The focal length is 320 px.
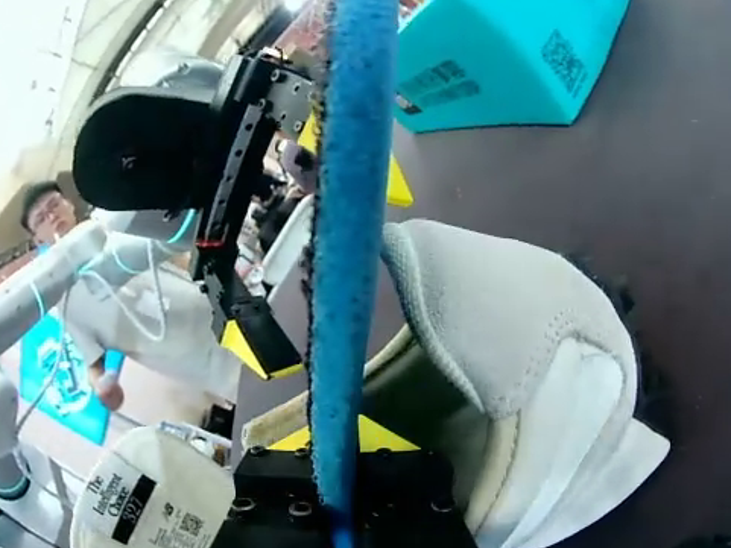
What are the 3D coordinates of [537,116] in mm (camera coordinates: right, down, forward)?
(149, -139, 224)

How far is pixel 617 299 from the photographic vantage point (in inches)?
4.74

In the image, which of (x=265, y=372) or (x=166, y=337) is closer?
(x=265, y=372)

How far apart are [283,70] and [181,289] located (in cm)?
94.1

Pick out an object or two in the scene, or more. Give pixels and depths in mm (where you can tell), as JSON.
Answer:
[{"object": "insole", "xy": [348, 154]}, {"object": "shoe", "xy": [522, 368], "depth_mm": 52}]

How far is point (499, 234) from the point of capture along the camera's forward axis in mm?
221

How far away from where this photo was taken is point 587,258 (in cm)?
14.7

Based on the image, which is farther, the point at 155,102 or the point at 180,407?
the point at 180,407

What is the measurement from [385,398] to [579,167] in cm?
19.8

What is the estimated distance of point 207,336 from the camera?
2.854ft

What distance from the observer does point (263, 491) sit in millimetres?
58

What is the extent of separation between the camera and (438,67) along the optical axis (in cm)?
25.7

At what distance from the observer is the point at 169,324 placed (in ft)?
2.667

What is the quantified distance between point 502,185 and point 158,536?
32.2 cm

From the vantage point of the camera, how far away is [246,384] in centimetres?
61.0

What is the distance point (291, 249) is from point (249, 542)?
1235mm

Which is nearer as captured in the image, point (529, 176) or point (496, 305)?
point (496, 305)

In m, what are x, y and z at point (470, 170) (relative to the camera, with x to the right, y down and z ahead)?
(0.106, -0.105, 0.301)
